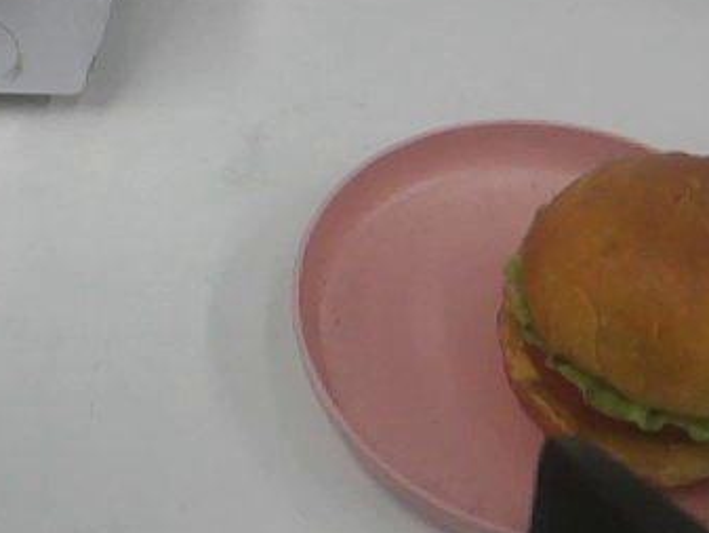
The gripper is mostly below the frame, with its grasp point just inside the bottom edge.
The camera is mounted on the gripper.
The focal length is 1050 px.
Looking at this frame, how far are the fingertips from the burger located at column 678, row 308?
25.4 cm
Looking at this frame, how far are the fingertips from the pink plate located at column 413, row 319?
32.6 cm
